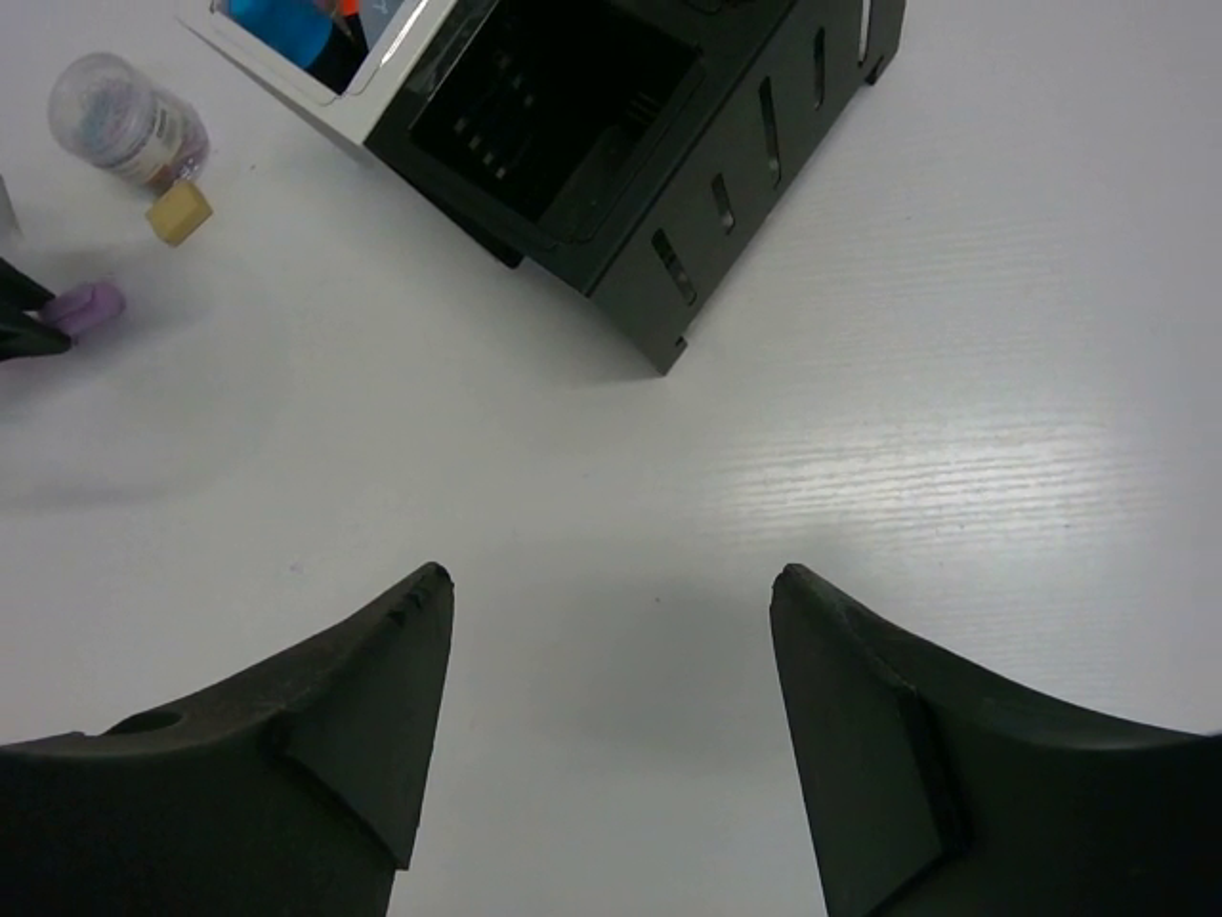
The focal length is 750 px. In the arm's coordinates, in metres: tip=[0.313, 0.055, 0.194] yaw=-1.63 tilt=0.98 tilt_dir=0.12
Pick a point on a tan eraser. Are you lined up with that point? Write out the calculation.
Tan eraser: at (180, 211)
Where the gripper would land, going straight down: (732, 564)
Offset right in the picture: about -0.313 m
Offset up in the picture: about 0.207 m
Picture right, in the arm's axes = (cos(yaw), sin(yaw)) = (cos(-1.63), sin(-1.63)) = (-0.059, -0.998)
Picture up, in the arm's axes = (-sin(yaw), cos(yaw)) = (0.998, -0.059)
Move = offset right * picture right + offset up * picture up = -0.313 * (-0.059, -0.998) + 0.207 * (0.998, -0.059) = (0.225, 0.300) m
Target = tip + move = (0.313, 0.055) + (0.225, 0.300) = (0.538, 0.355) m
Distance to move = sqrt(0.225^2 + 0.300^2) = 0.375 m
Lined up (within 0.02 m)? 0.375 >= 0.02, so no
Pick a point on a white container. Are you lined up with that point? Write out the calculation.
White container: at (111, 119)
Where the gripper would land, going straight down: (732, 564)
Offset right in the picture: about -0.322 m
Offset up in the picture: about 0.243 m
Picture right, in the arm's axes = (cos(yaw), sin(yaw)) = (cos(-1.63), sin(-1.63)) = (-0.059, -0.998)
Picture up, in the arm's axes = (-sin(yaw), cos(yaw)) = (0.998, -0.059)
Move = offset right * picture right + offset up * picture up = -0.322 * (-0.059, -0.998) + 0.243 * (0.998, -0.059) = (0.262, 0.307) m
Target = tip + move = (0.313, 0.055) + (0.262, 0.307) = (0.575, 0.362) m
Distance to move = sqrt(0.262^2 + 0.307^2) = 0.404 m
Lined up (within 0.02 m)? 0.404 >= 0.02, so no
